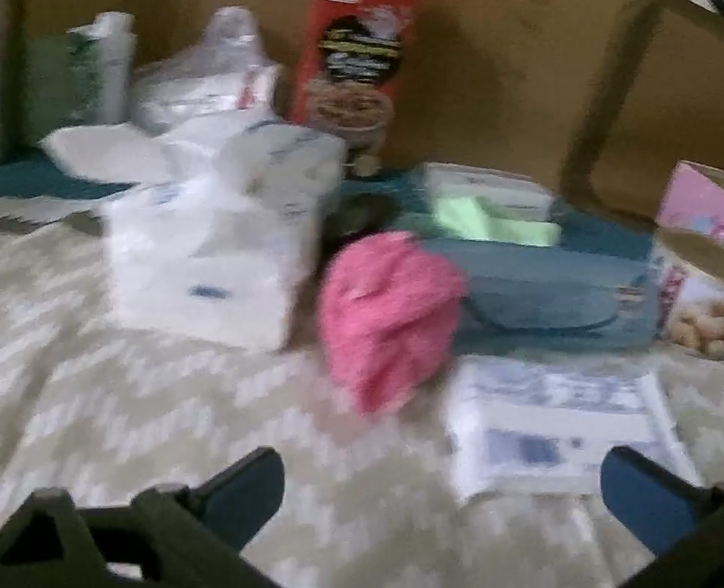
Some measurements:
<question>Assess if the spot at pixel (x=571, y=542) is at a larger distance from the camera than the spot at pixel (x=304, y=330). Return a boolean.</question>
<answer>False</answer>
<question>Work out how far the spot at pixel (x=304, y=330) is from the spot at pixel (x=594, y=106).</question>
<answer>17.6 inches.</answer>
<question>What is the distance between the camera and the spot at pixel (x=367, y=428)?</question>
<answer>8.0 inches.</answer>
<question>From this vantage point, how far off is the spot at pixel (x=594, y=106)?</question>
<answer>20.8 inches.</answer>
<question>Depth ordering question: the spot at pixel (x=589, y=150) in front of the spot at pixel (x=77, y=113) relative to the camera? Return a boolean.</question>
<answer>False</answer>
